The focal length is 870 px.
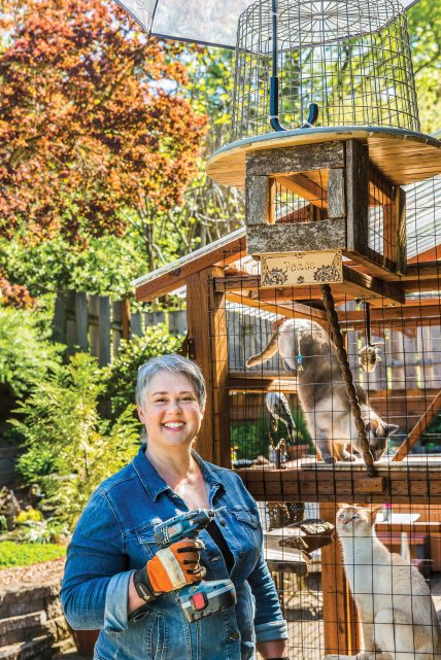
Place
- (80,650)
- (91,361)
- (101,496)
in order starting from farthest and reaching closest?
(91,361) > (80,650) > (101,496)

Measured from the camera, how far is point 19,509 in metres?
11.3

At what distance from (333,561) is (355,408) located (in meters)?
2.29

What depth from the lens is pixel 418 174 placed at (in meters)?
3.77

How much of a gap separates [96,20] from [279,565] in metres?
8.65

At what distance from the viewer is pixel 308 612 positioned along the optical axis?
9.22 metres

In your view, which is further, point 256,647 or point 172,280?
point 172,280

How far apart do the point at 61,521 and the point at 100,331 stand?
4965mm

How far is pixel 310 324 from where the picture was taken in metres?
5.94

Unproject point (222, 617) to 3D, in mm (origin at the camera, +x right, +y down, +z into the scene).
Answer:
(5, 893, 2722)

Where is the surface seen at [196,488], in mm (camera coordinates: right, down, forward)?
(-82, 541, 2984)

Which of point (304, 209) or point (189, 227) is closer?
point (304, 209)

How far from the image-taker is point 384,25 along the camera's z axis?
3779 millimetres

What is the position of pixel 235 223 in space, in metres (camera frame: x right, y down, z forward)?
(0.30, -2.12, 17.43)

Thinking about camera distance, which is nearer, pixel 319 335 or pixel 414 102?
pixel 414 102

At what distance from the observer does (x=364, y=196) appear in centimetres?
337

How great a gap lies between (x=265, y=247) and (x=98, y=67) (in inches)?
370

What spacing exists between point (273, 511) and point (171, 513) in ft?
11.6

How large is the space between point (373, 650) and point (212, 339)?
193cm

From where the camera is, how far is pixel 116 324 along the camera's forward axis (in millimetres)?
16020

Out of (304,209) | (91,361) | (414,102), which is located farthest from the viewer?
(91,361)

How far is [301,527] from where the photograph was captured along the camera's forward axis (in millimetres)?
5675

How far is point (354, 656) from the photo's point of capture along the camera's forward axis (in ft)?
15.2
